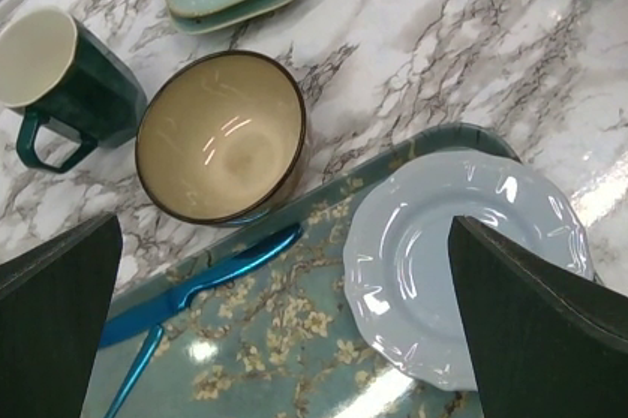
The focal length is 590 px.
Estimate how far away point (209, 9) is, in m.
0.492
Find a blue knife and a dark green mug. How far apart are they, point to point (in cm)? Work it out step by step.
Blue knife: pixel (143, 318), depth ≈ 43.5 cm
Dark green mug: pixel (50, 71), depth ≈ 42.0 cm
Gap in the image plane ≈ 19.2 cm
Depth gap = 43.5 - 42.0 = 1.5 cm
Distance = √(gap in the image plane² + depth gap²) = √(19.2² + 1.5²) = 19.3 cm
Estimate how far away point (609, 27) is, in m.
0.411
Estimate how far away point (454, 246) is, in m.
0.146
